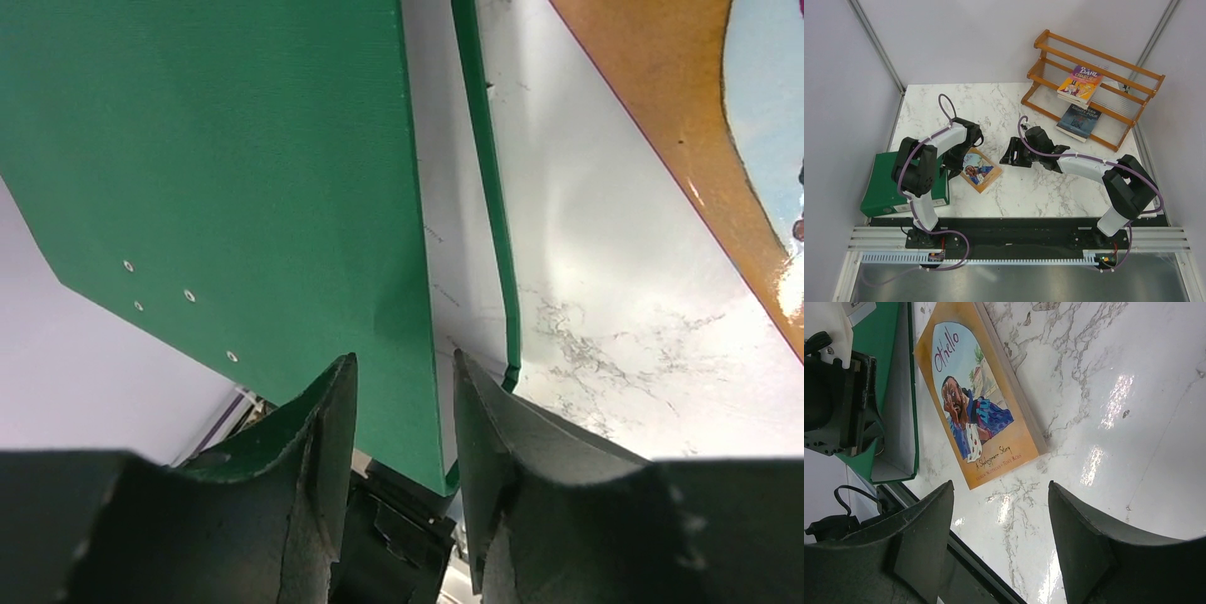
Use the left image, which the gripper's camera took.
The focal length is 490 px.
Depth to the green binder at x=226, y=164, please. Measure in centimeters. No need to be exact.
17 cm.

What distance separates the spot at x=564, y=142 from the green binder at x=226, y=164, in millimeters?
roughly 112 mm

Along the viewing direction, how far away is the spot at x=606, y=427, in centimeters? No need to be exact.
Close to 25 cm.

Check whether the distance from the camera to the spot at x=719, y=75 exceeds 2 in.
Yes

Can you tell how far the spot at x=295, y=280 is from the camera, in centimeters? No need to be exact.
The depth is 19 cm.

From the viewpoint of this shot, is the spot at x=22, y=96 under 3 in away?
No

